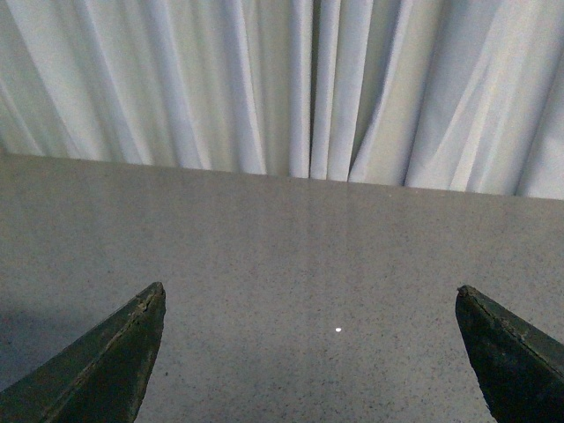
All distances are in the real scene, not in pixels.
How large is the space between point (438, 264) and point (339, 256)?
12.9cm

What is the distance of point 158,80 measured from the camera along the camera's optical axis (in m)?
0.66

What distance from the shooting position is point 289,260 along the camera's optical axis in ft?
1.57

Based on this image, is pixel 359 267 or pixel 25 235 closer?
pixel 359 267

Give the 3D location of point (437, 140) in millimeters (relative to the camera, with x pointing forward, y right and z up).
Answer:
(562, 250, 121)

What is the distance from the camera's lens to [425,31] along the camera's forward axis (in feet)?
1.65

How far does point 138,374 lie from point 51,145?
34.89 inches

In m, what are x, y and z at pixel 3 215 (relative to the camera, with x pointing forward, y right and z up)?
(0.586, -0.469, 0.000)

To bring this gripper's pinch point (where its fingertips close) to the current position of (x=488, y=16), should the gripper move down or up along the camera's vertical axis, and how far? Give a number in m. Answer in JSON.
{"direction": "up", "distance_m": 0.279}

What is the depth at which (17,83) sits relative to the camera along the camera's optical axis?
72.1cm

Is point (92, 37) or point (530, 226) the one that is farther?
point (92, 37)

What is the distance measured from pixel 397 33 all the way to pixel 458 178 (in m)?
0.26

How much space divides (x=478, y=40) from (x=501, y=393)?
51.8 centimetres

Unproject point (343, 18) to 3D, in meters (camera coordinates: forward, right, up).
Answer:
(0.504, 0.088, 0.286)

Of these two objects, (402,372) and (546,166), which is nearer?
(402,372)

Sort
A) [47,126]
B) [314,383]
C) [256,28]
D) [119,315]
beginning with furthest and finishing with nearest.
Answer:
[47,126] > [256,28] > [314,383] > [119,315]

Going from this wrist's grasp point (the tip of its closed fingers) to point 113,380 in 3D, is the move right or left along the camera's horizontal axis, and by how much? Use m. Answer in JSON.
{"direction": "left", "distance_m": 0.044}

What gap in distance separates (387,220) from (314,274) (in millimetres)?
173

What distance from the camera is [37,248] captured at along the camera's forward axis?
20.03 inches

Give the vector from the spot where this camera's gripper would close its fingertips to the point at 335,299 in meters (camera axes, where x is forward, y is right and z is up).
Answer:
(0.315, 0.055, -0.076)

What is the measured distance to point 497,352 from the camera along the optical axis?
8.2 centimetres

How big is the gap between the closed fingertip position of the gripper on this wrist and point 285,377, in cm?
26.6

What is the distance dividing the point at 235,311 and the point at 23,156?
2.342ft

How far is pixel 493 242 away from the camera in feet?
1.64

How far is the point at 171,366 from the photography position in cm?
34.4

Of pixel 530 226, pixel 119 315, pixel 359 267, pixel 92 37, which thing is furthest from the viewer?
pixel 92 37

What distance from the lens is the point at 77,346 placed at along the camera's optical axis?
7.1cm
